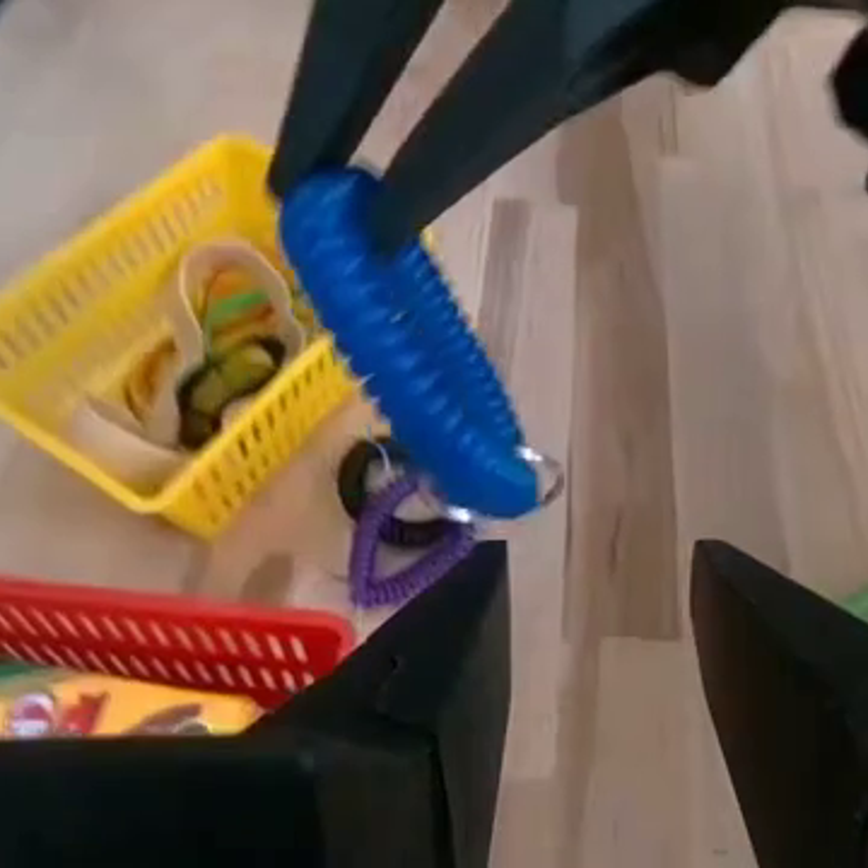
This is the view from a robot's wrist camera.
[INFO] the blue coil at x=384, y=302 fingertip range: 4.8 centimeters.
